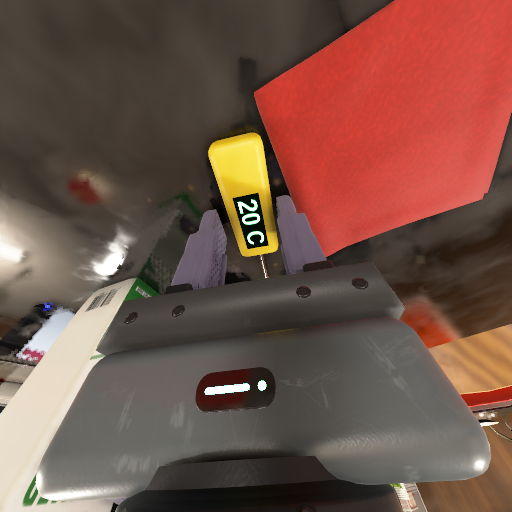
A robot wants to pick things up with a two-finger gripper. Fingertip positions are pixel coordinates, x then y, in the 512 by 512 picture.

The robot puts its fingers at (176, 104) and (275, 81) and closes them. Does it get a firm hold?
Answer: No

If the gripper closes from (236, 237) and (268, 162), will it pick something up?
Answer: No

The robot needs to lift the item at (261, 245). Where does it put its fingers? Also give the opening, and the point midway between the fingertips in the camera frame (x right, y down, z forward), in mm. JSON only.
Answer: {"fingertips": [[215, 209], [286, 194]], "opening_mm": 56, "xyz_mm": [-4, -41, 146]}

